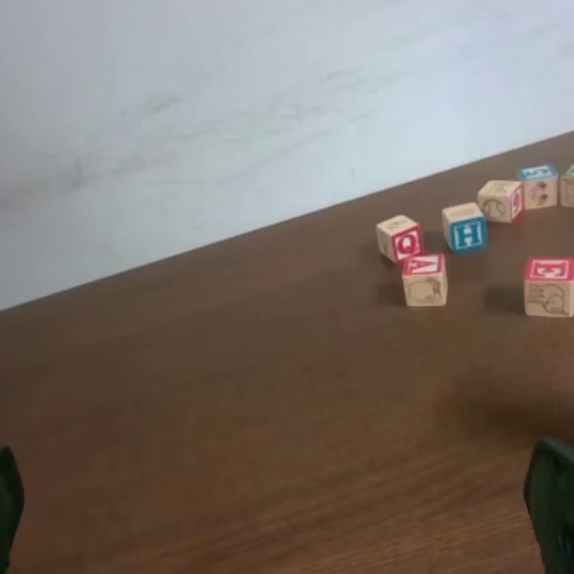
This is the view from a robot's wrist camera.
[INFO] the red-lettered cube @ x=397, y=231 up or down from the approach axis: Down.
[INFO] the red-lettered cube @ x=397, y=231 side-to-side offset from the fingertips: 10.7 centimeters right.
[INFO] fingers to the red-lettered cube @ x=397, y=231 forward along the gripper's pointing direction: 36.7 centimeters.
